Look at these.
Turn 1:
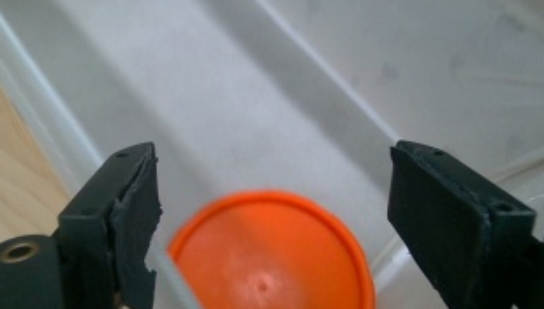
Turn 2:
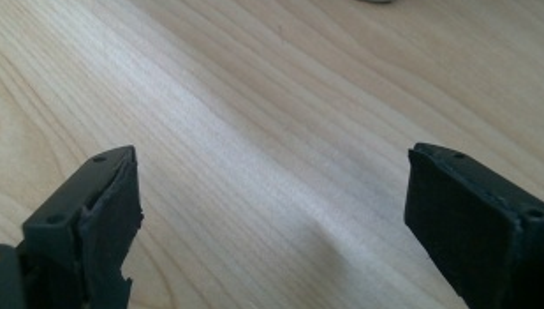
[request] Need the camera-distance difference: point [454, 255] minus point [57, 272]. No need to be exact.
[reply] 22 millimeters
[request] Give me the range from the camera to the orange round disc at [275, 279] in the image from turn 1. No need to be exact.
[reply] 295 millimeters
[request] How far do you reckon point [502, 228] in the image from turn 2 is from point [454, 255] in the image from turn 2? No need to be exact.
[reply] 16 millimeters
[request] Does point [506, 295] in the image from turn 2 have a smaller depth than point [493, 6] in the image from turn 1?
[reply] Yep
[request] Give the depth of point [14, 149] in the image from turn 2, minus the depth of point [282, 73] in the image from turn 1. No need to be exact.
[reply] -277 millimeters
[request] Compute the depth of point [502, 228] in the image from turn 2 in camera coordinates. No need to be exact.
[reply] 69 millimeters
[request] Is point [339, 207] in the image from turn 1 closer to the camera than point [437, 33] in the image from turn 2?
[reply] Nope
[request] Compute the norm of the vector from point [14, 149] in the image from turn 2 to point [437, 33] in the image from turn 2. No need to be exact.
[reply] 173 millimeters
